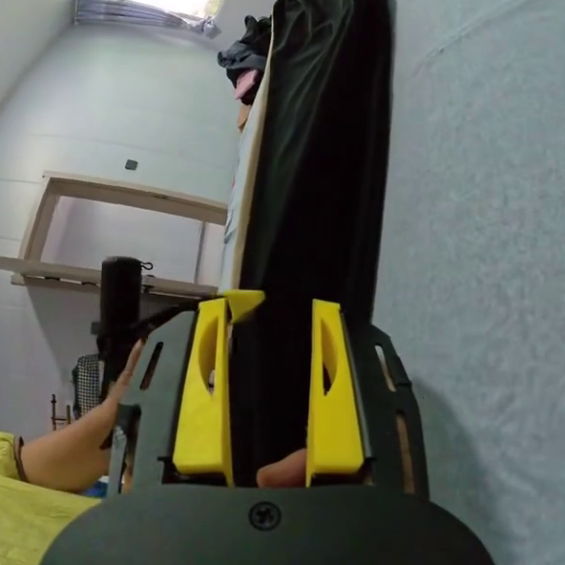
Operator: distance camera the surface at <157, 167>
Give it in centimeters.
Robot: approx. 323.7 cm
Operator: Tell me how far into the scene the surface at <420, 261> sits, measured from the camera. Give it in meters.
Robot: approx. 0.253 m
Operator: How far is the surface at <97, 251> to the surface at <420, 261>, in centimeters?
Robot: approx. 387.4 cm
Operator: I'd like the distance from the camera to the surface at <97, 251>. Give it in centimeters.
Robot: approx. 310.1 cm
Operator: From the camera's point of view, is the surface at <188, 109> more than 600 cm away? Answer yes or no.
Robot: no
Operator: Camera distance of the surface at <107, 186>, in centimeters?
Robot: approx. 290.8 cm
